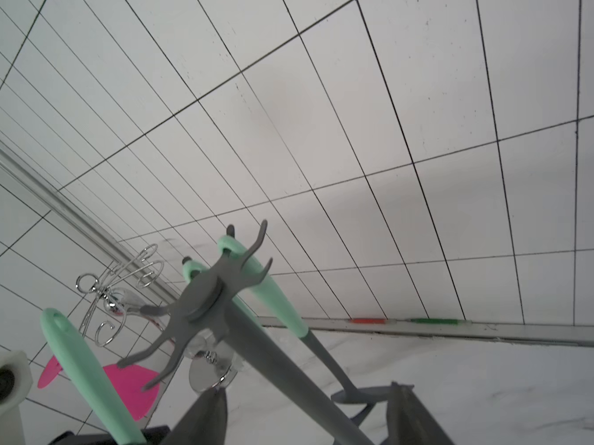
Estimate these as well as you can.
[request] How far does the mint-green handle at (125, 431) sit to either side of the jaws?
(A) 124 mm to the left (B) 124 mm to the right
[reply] (A) 124 mm to the left
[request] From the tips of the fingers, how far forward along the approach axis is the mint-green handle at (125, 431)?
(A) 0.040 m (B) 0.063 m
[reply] (B) 0.063 m
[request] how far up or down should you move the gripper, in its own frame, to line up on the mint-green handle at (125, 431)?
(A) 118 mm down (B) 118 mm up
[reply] (A) 118 mm down
